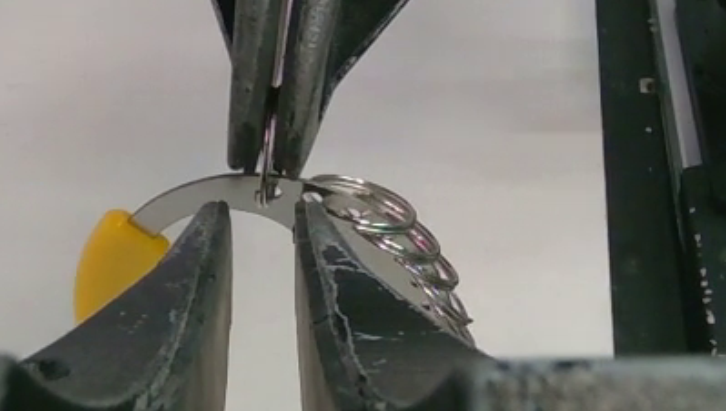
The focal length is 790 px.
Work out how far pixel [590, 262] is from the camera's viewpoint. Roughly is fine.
The depth is 16in.
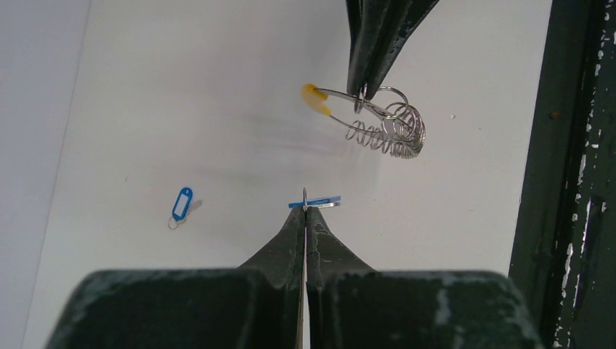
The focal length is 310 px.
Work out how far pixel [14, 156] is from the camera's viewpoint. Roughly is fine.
The depth is 20in.
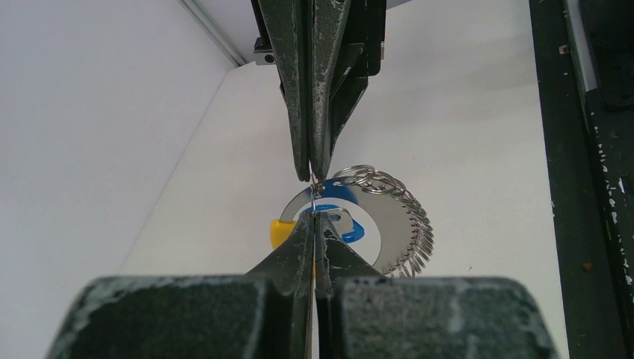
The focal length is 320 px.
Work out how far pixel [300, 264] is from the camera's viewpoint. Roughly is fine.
The depth is 3in.
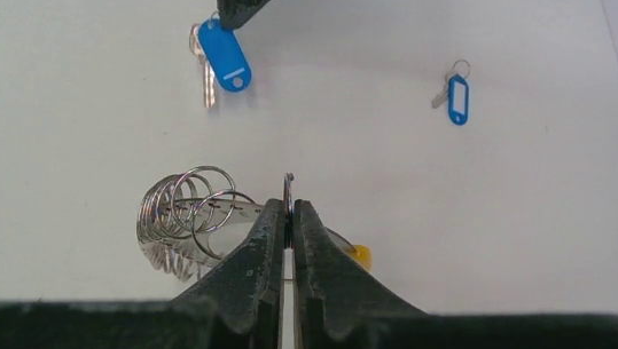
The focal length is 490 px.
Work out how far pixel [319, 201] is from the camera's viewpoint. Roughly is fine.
The depth is 14in.
